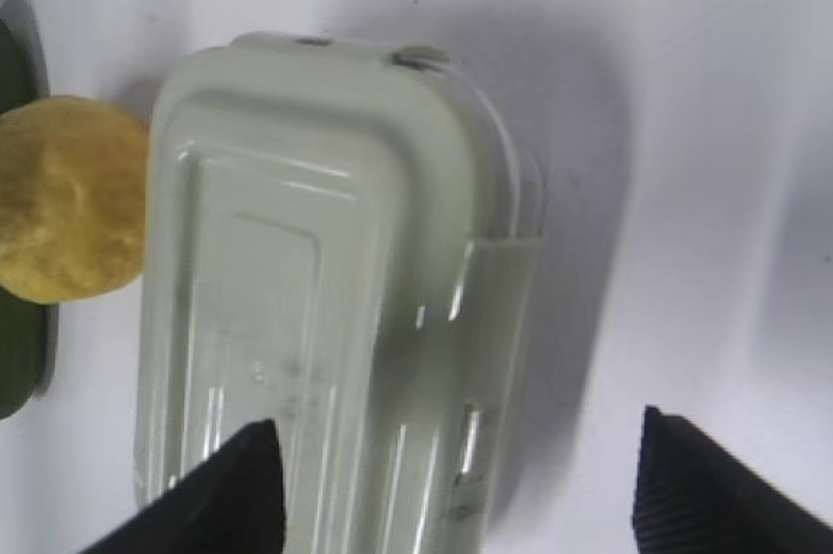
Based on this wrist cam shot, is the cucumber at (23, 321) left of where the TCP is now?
yes
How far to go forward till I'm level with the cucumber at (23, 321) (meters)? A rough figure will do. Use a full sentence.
Moving straight along its axis, the tool tip reaches the level of the cucumber at (23, 321) after 0.20 meters.
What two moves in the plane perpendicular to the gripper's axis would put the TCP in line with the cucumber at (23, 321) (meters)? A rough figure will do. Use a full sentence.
To line the gripper up with the cucumber at (23, 321) in its own frame, it should move 0.19 meters to the left and 0.06 meters down.
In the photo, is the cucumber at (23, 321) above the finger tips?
Yes.
